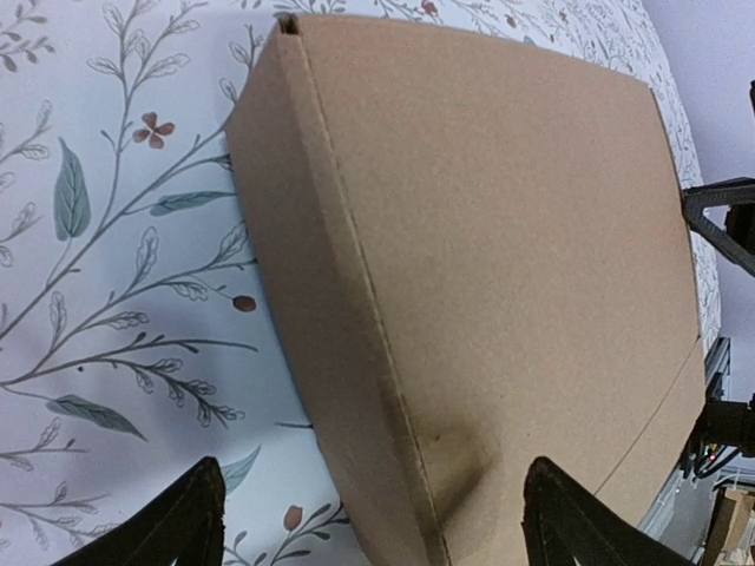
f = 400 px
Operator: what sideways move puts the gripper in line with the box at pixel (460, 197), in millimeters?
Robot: Right: 22 mm
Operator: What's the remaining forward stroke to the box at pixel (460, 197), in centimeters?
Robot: Around 3.8 cm
